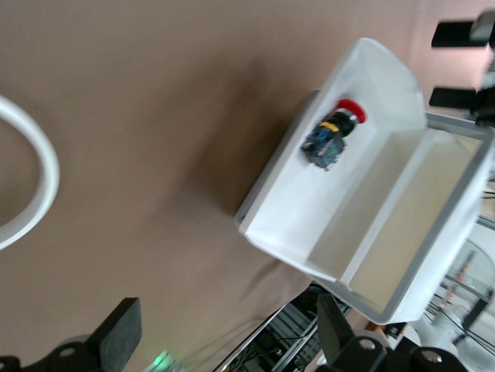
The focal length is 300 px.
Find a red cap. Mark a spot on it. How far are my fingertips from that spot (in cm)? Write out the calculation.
Where the fingertips would meet: pixel (231, 302), depth ≈ 16.4 cm
Red cap: pixel (346, 104), depth ≈ 34.3 cm
Forward = object depth - fingertip depth = 34.3 - 16.4 = 17.9 cm
Right of the fingertips ≈ 12.1 cm
Down from the fingertips ≈ -16.0 cm
Total distance = sqrt(forward^2 + right^2 + down^2) = sqrt(17.9^2 + 12.1^2 + (-16.0)^2) = 26.9 cm
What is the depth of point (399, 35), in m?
0.678
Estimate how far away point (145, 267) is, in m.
0.440
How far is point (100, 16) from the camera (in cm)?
27.9
